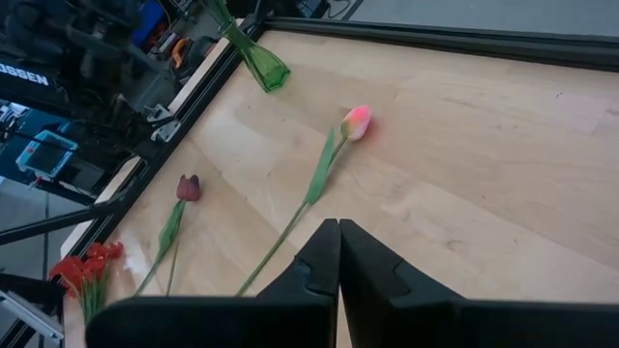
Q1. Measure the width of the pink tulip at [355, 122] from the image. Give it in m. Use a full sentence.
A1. The pink tulip at [355, 122] measures 0.031 m across.

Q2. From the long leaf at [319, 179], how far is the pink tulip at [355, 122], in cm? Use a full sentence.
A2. The real-world distance between the long leaf at [319, 179] and the pink tulip at [355, 122] is approximately 8.3 cm.

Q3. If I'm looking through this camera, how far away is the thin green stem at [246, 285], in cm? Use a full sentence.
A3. The thin green stem at [246, 285] sits 38.8 cm from the camera.

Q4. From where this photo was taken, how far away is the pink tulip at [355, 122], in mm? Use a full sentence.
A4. The camera is separated from the pink tulip at [355, 122] by 379 mm.

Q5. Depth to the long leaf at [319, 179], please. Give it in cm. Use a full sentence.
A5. The distance from the camera to the long leaf at [319, 179] is 39.3 cm.

